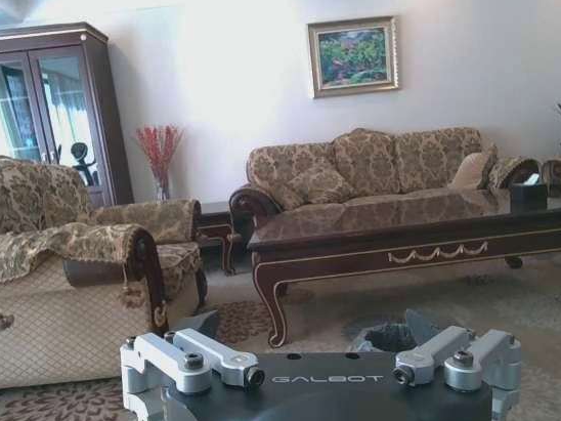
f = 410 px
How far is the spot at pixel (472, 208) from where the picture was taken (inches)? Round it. 77in
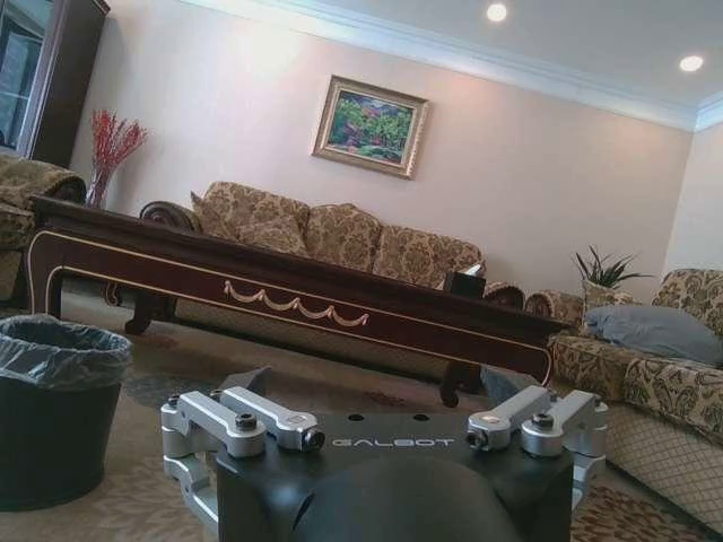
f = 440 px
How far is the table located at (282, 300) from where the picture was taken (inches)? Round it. 54in
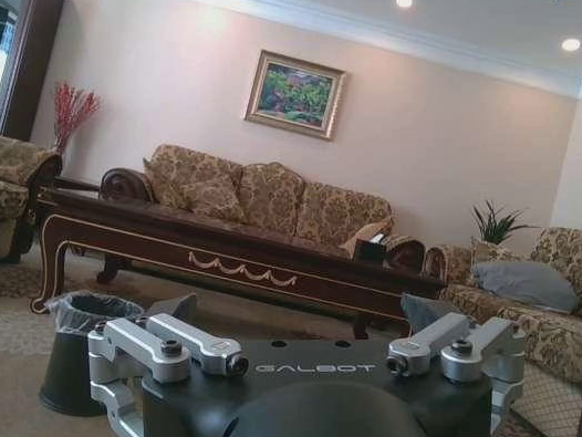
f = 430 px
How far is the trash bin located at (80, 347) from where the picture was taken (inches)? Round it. 43in
